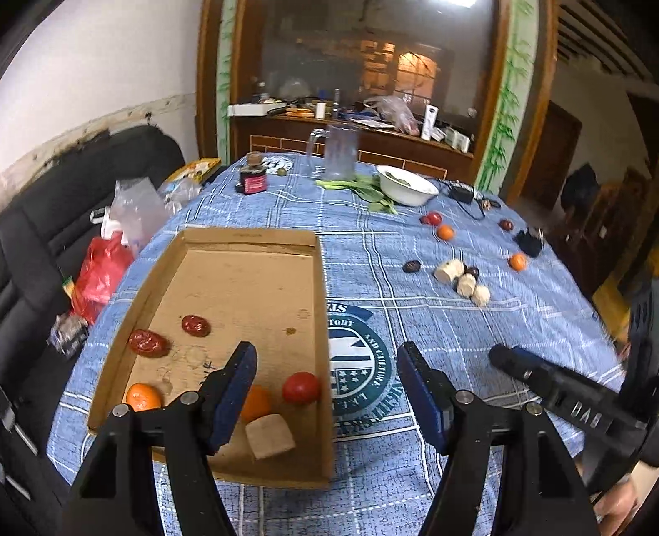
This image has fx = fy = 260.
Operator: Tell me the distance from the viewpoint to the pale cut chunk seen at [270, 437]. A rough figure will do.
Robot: roughly 150 millimetres
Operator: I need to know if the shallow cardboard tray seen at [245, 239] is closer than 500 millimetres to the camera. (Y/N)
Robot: Y
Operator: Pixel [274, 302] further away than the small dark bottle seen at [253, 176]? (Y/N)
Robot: N
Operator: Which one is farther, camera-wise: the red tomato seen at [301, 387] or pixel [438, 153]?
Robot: pixel [438, 153]
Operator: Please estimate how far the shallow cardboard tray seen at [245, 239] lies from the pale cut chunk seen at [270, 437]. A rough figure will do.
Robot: roughly 263 millimetres
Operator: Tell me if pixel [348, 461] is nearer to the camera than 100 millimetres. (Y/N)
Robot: N
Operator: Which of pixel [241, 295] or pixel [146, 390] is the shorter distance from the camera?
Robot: pixel [146, 390]
